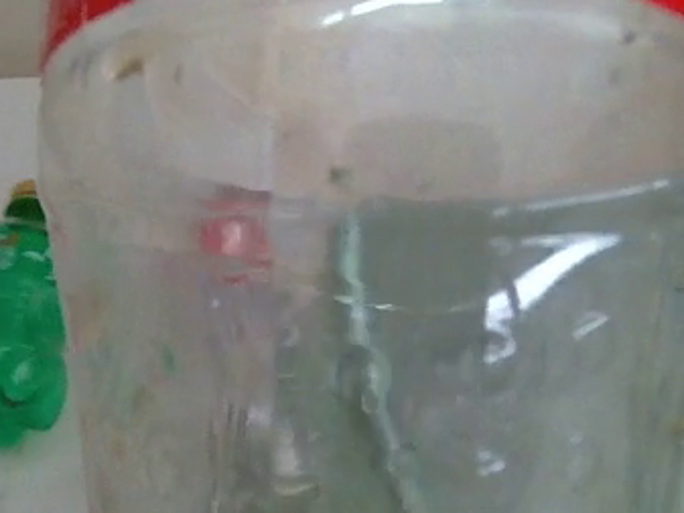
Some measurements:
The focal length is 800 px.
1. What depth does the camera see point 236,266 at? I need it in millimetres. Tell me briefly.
Somewhere near 56 millimetres.
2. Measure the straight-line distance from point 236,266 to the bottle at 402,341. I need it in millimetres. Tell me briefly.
The distance is about 13 millimetres.
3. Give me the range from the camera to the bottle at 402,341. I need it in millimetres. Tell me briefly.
It's roughly 56 millimetres from the lens.
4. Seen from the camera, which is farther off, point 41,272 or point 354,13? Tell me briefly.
Point 41,272 is the farther one.
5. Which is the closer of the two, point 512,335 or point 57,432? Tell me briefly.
Point 512,335, by the look of it.
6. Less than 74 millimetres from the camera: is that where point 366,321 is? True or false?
True.
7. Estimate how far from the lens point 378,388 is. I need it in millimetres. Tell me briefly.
Close to 55 millimetres.
